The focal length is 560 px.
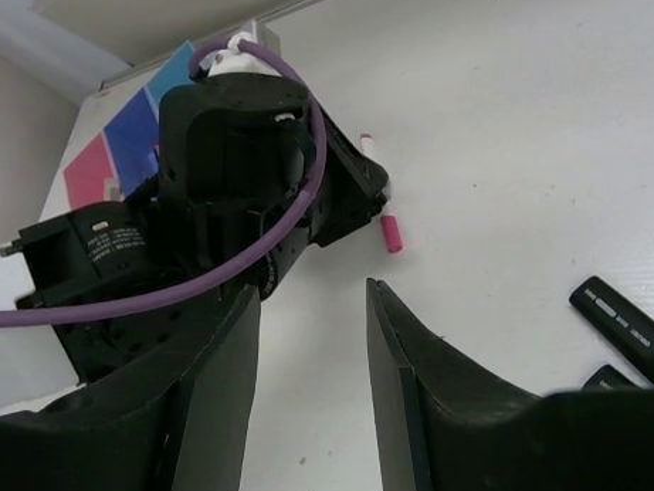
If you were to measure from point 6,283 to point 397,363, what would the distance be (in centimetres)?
21.7

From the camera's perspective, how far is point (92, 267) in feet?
0.83

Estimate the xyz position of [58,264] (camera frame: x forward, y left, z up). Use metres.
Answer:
(0.261, 0.125, -0.009)

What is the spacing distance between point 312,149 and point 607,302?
20.0 cm

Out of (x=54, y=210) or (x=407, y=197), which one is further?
(x=54, y=210)

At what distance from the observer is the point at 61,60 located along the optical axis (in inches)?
36.27

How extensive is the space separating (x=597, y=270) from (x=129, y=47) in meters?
0.81

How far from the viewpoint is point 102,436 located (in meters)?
0.05

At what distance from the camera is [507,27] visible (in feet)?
1.55

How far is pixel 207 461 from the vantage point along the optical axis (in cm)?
8.8

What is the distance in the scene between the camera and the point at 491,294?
389mm

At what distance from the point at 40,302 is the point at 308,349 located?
25.0 cm

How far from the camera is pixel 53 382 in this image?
254mm

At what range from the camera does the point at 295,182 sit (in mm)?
286

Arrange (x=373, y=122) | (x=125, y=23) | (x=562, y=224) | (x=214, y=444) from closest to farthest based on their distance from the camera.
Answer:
(x=214, y=444) < (x=562, y=224) < (x=373, y=122) < (x=125, y=23)

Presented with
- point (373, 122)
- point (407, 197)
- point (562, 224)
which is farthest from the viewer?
point (373, 122)

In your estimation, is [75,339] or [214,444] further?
[75,339]

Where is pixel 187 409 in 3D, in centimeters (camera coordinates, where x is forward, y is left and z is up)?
(7.6, 1.9, -2.2)

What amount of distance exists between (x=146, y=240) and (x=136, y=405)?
21.2cm

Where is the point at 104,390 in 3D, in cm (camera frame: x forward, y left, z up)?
(8.0, 3.2, -2.1)

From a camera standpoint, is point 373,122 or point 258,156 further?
point 373,122

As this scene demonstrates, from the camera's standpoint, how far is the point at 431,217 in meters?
0.44

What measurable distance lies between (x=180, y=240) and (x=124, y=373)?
0.20m
